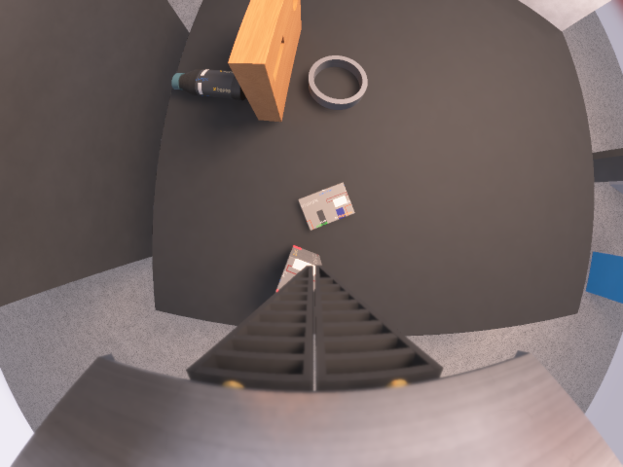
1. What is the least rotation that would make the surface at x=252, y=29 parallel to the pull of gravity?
90°
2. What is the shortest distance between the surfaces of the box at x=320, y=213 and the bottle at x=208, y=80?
18.0 centimetres
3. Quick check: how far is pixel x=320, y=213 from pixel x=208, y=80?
27.0 centimetres
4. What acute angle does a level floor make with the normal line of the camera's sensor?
85°
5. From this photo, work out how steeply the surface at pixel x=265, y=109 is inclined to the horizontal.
90°
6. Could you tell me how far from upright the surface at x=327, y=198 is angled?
90°
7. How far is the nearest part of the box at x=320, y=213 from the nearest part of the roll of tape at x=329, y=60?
11.9 centimetres
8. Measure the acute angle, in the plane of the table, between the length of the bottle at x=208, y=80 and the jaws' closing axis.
15°
